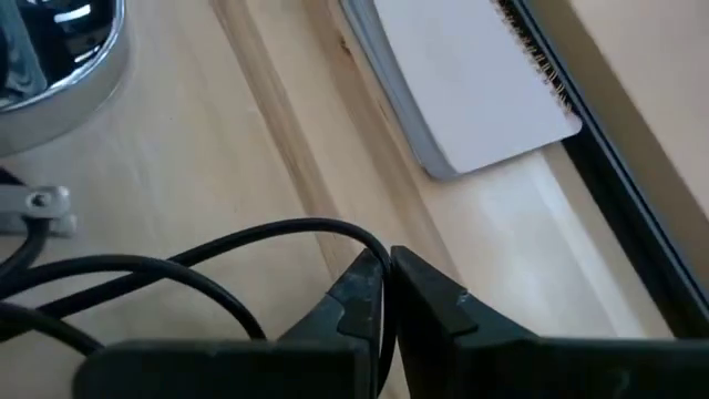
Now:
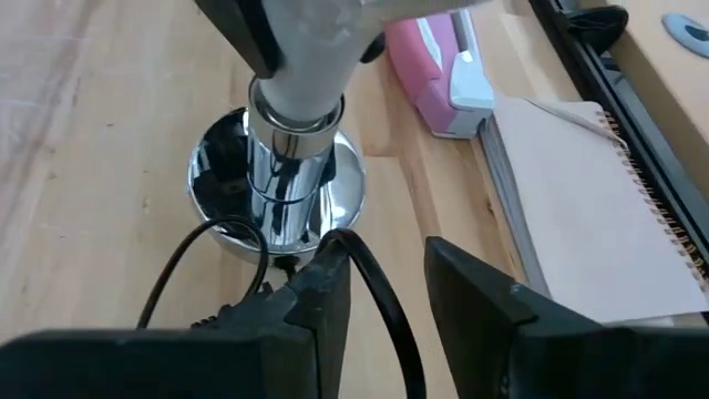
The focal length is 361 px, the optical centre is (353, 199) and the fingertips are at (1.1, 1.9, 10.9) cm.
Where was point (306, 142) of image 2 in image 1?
out of view
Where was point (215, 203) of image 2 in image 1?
out of view
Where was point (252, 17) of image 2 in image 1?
out of view
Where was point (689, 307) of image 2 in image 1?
[554, 136]
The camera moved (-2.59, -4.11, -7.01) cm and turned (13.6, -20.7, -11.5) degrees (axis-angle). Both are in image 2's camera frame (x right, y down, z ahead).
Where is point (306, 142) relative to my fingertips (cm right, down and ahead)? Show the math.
Match in image 1: out of view, so can't triangulate
Estimated depth ≈ 14.5 cm
Right of the camera = (x - centre x) · depth / focal length = (306 - 353) · 14.5 / 361 = -1.9 cm
Down from the camera = (y - centre y) · depth / focal length = (142 - 199) · 14.5 / 361 = -2.3 cm
Offset = (right, down, depth) - fingertips = (-1.9, -2.3, 14.5) - (1.1, 1.9, 10.9) = (-3.0, -4.2, 3.6) cm
If I closed now, would that point be between the fingertips? no
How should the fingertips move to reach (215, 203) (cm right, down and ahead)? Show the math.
Match in image 1: out of view, so can't triangulate
Estimated depth ≈ 18.3 cm
Right of the camera = (x - centre x) · depth / focal length = (215 - 353) · 18.3 / 361 = -7.0 cm
Down from the camera = (y - centre y) · depth / focal length = (203 - 199) · 18.3 / 361 = 0.2 cm
Offset = (right, down, depth) - fingertips = (-7.0, 0.2, 18.3) - (1.1, 1.9, 10.9) = (-8.1, -1.7, 7.4) cm
If I closed now, would that point be between the fingertips? no
